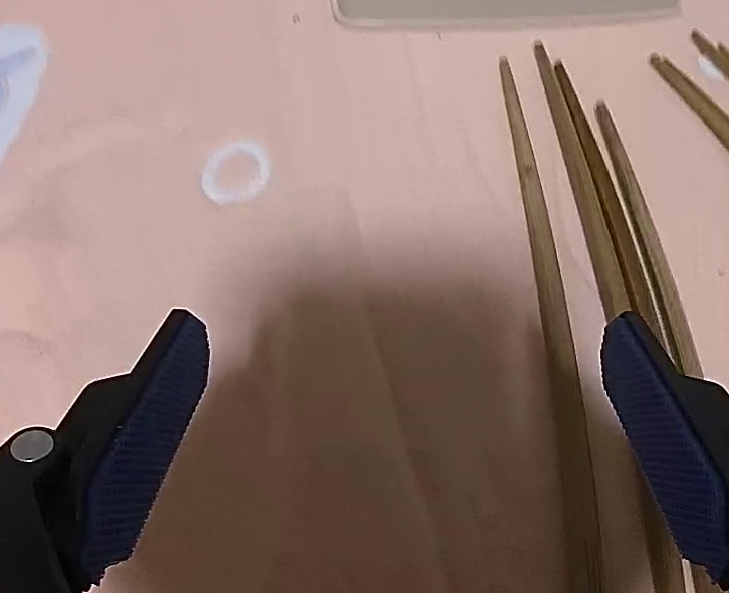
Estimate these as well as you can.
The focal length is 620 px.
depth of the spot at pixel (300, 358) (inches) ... 7.1
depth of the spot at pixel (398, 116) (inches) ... 9.2
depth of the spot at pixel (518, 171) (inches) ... 8.6
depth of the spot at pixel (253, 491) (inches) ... 6.2
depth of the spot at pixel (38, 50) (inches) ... 10.3
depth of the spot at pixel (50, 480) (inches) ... 2.9
